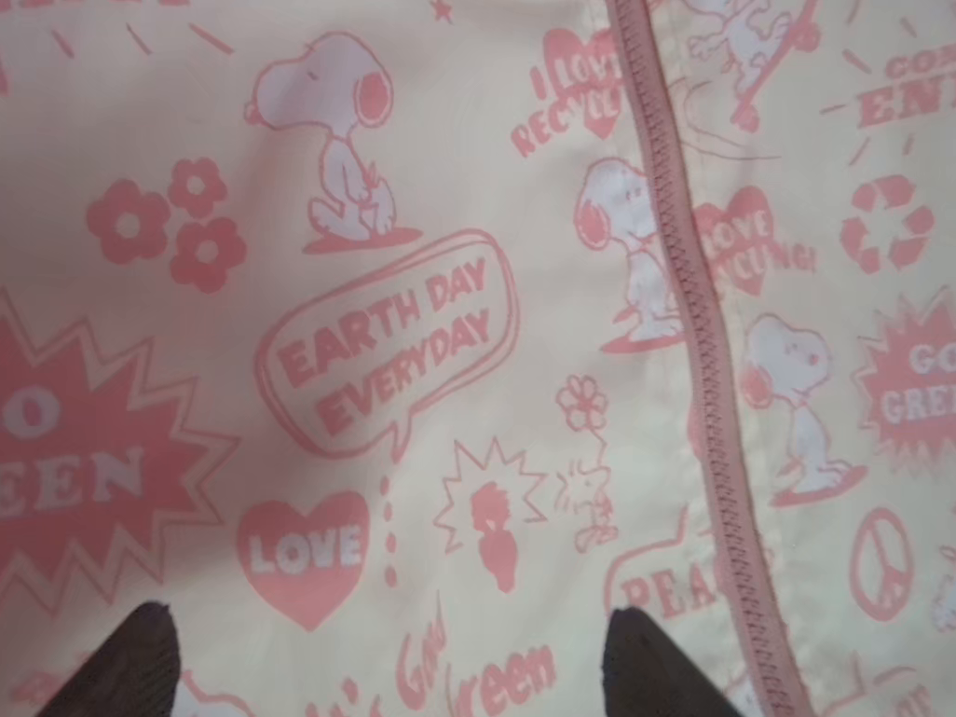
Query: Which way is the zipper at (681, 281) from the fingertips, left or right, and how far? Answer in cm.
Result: Right by 7.9 cm
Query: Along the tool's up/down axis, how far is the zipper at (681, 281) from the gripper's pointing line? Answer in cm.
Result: Up by 1.1 cm
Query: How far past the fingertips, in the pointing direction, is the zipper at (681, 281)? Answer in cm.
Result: 9.5 cm
